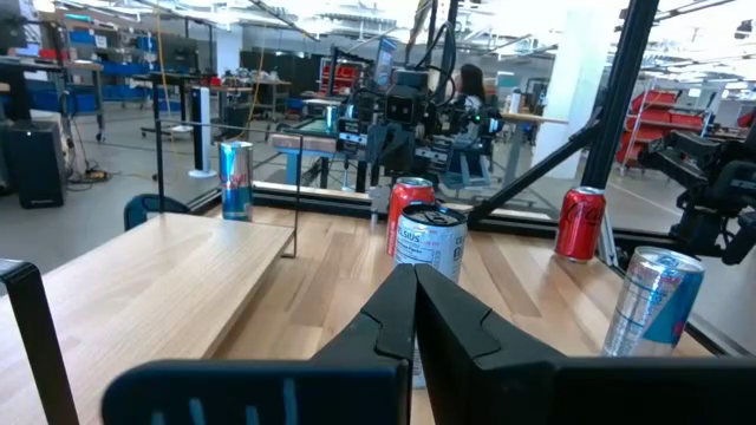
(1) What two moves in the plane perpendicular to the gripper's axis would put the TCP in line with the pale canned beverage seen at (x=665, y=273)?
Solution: right 0.228 m, down 0.098 m
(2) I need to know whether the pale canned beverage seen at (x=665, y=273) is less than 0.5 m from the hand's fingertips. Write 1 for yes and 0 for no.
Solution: 1
